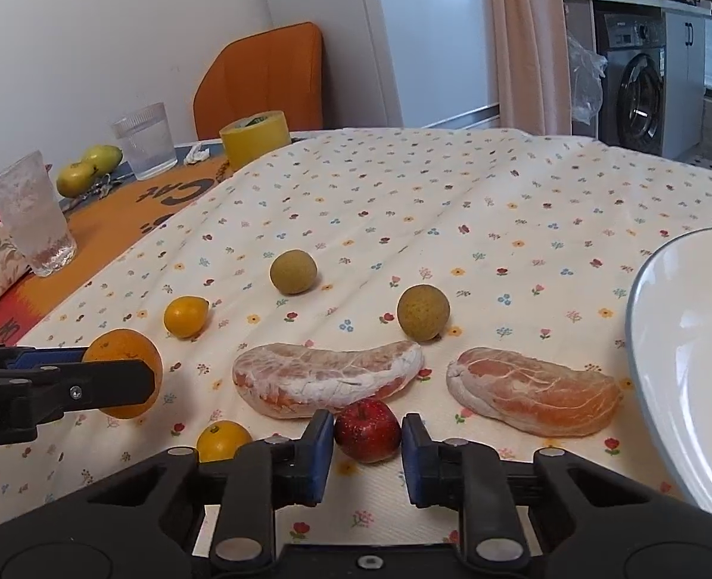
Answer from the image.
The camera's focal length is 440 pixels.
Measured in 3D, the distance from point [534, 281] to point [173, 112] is 1224 millimeters.
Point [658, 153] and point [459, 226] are 1947 millimeters apart.
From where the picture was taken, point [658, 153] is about 1606 millimeters away.
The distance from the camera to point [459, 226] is 277 millimeters.
